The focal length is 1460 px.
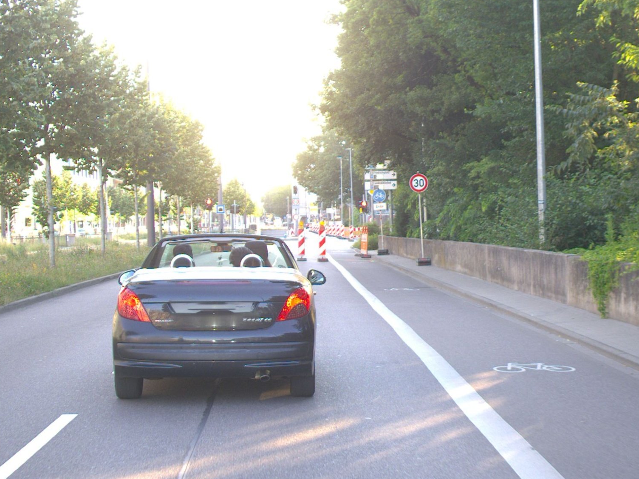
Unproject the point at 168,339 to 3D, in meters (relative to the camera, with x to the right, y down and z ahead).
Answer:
(-1.18, 0.78, 11.39)

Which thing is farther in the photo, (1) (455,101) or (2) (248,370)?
(1) (455,101)

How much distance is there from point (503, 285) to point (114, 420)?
65.6 ft

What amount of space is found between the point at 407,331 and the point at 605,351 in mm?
3994

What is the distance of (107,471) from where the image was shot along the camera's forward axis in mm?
8858

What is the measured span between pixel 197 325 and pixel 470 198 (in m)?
31.8

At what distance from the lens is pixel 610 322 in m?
19.4

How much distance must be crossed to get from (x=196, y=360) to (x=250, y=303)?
60cm

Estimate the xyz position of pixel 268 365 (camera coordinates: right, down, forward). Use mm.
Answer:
(-397, 976, 11318)

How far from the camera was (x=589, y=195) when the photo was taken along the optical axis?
29.0 metres

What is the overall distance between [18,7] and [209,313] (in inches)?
680

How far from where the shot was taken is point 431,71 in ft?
166

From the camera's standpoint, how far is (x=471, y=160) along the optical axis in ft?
139

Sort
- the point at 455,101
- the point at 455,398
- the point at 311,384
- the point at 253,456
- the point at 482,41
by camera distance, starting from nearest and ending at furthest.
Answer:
the point at 253,456 → the point at 311,384 → the point at 455,398 → the point at 482,41 → the point at 455,101

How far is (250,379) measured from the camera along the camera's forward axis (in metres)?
11.3

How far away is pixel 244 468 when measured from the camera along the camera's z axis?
29.4 ft

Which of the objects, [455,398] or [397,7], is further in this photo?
[397,7]

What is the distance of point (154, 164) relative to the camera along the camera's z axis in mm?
57248

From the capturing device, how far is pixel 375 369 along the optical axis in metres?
14.7

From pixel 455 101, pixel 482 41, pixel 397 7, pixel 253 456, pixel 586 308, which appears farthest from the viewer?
pixel 455 101

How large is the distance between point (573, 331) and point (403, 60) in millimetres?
28641

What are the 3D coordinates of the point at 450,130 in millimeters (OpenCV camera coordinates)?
(4527, -3746, 50304)
